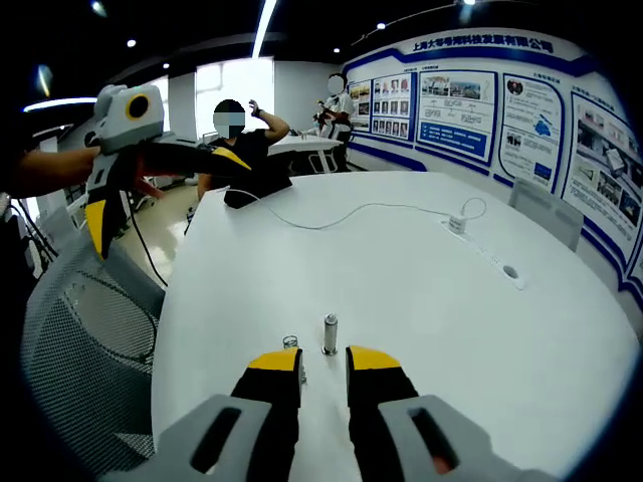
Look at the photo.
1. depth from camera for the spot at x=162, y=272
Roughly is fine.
141 centimetres
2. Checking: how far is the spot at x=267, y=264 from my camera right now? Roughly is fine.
32 centimetres
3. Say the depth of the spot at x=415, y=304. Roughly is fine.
26 centimetres
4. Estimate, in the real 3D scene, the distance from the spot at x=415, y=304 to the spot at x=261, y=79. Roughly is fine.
480 centimetres
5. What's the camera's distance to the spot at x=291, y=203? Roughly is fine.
54 centimetres
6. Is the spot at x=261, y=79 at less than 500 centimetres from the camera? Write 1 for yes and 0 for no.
1
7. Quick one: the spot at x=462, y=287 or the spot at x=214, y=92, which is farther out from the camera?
the spot at x=214, y=92
